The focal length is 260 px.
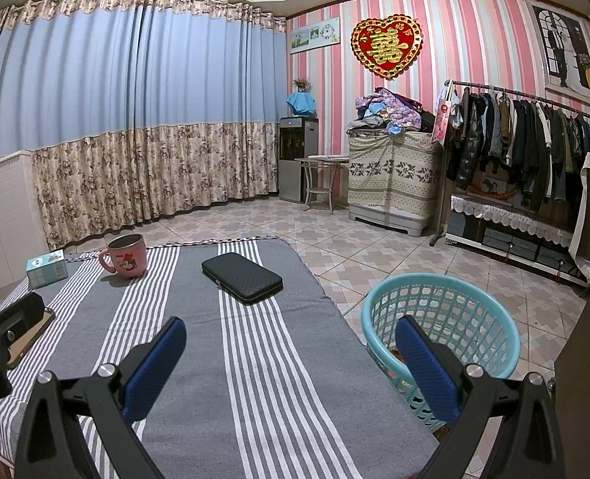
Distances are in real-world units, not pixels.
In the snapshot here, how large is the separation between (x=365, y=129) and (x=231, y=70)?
1.668 meters

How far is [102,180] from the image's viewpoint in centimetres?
179.2

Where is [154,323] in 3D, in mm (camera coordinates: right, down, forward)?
(-199, 119, 310)

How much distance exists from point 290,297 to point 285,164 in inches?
109.65

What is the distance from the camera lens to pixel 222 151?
2.650 m

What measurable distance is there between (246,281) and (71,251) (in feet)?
7.246

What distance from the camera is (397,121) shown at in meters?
1.804

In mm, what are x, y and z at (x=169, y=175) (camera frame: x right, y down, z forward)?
(-1264, -649, 2305)

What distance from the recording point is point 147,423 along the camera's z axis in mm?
163

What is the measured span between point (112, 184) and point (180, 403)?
2.389 metres

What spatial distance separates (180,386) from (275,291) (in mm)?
215

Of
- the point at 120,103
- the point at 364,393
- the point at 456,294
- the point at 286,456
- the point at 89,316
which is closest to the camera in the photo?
the point at 286,456

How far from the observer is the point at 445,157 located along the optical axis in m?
1.794

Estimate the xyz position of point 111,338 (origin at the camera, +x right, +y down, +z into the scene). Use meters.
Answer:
(-0.251, 0.136, 0.265)

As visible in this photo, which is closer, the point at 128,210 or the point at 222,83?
the point at 128,210

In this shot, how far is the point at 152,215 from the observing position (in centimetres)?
229.3

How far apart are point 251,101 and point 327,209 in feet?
5.101

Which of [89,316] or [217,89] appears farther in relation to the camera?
[217,89]

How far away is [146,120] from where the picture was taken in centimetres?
193.1

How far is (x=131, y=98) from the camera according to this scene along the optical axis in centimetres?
172.5

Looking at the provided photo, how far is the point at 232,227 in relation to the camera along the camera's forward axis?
215.0 centimetres

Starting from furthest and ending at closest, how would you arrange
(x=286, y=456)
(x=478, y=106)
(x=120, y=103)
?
(x=120, y=103) > (x=478, y=106) > (x=286, y=456)

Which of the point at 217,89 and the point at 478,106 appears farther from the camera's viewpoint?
the point at 217,89
